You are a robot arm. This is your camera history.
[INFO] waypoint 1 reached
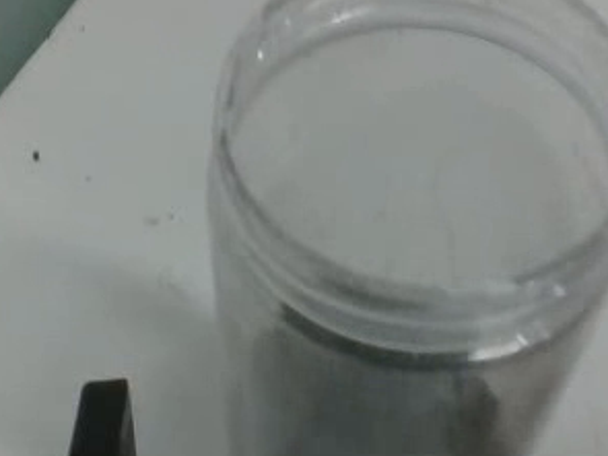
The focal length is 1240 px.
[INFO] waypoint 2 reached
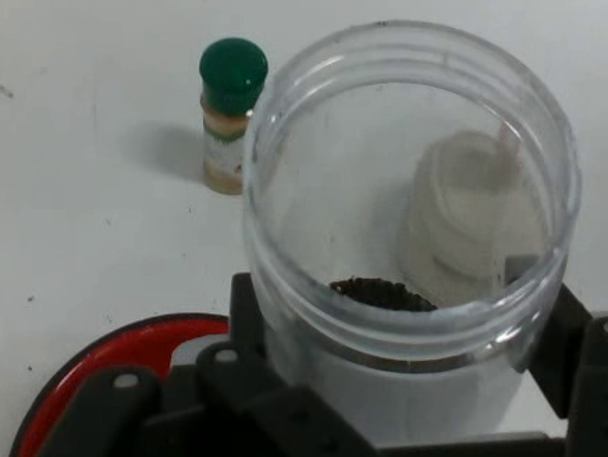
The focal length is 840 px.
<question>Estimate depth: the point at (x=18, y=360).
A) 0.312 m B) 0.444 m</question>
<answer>B</answer>
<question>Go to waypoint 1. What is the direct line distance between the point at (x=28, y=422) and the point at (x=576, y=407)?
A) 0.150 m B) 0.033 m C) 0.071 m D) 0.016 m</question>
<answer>A</answer>
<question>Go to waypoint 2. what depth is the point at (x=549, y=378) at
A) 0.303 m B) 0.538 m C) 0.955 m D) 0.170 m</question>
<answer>D</answer>
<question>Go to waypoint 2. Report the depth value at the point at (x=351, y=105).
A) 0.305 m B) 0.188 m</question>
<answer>B</answer>
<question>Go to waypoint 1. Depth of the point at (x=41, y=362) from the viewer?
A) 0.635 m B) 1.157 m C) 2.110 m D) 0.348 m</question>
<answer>D</answer>
